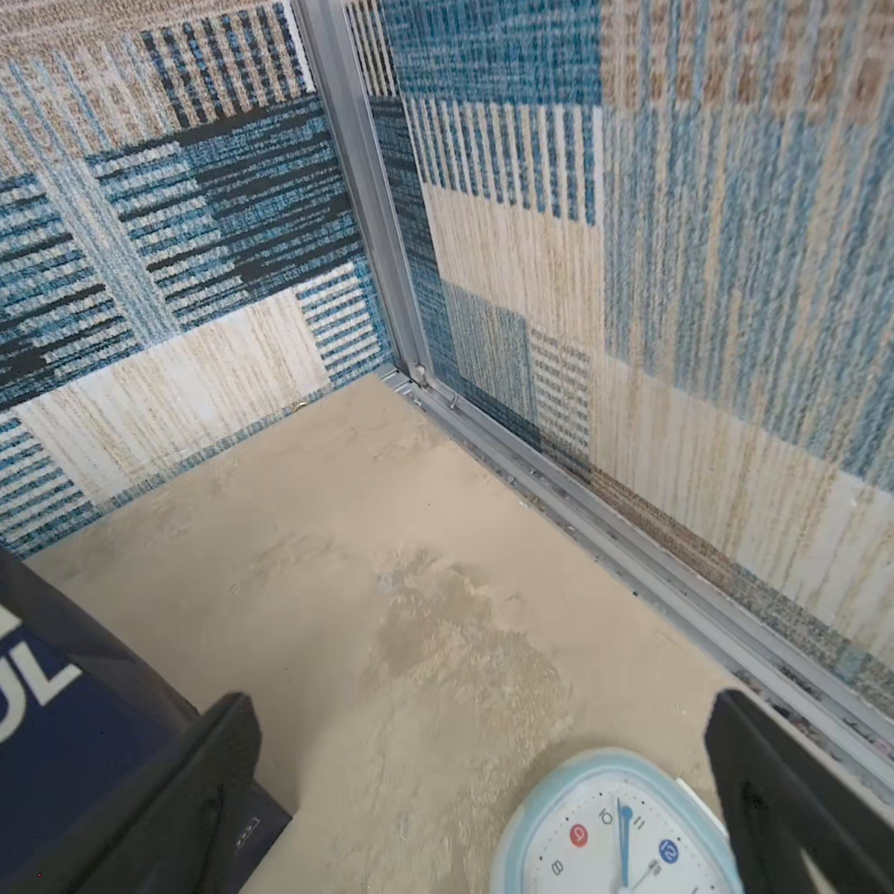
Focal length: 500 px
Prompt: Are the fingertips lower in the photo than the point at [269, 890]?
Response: no

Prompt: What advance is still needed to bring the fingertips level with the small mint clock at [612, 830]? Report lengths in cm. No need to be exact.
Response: about 7 cm

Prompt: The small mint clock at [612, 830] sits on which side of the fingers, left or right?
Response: right

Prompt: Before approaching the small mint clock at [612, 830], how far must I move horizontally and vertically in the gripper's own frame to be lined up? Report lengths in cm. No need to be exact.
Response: right: 6 cm / down: 16 cm

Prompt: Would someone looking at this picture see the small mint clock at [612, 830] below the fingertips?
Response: yes

